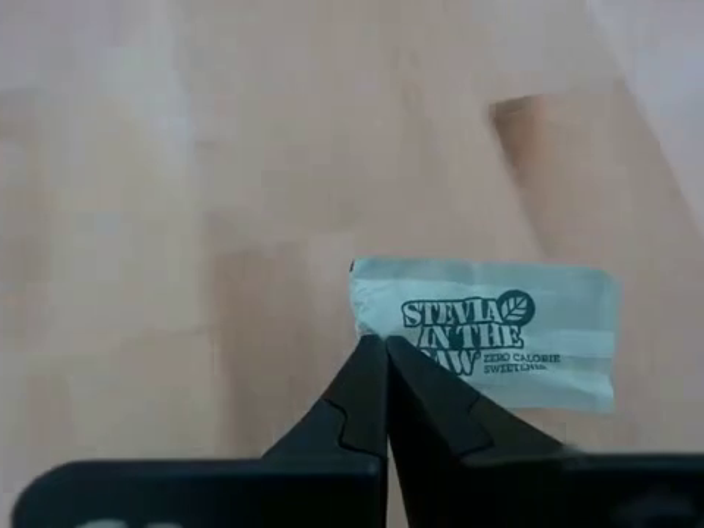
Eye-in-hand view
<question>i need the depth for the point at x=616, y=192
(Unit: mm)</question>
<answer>141 millimetres</answer>
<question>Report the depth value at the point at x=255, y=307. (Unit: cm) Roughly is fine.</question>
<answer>13 centimetres</answer>
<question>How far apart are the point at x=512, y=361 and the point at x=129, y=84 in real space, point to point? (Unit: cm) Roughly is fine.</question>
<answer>15 centimetres</answer>
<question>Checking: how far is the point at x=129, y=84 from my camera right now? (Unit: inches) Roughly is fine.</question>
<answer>6 inches</answer>
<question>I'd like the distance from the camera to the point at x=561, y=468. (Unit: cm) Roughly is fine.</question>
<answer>4 centimetres</answer>
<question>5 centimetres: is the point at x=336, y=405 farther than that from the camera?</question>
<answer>Yes</answer>
